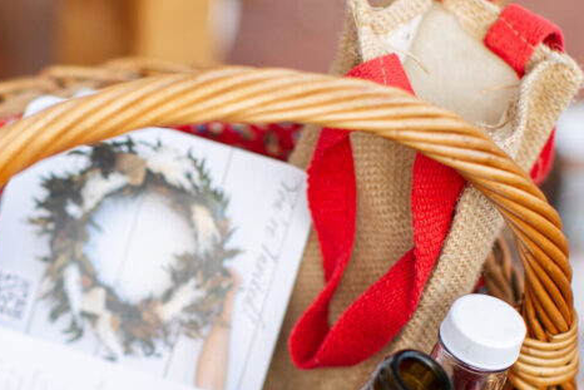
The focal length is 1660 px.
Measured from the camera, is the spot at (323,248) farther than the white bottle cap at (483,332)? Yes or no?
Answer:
Yes.
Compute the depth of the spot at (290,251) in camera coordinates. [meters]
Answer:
Approximately 0.804 m.
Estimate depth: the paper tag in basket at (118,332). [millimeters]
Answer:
Estimated at 807 mm.
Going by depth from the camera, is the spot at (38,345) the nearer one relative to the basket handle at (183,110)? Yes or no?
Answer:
No.
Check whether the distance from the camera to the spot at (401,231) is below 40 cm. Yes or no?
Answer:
No.
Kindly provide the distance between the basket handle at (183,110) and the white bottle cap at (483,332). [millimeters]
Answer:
Somewhere around 149 mm.
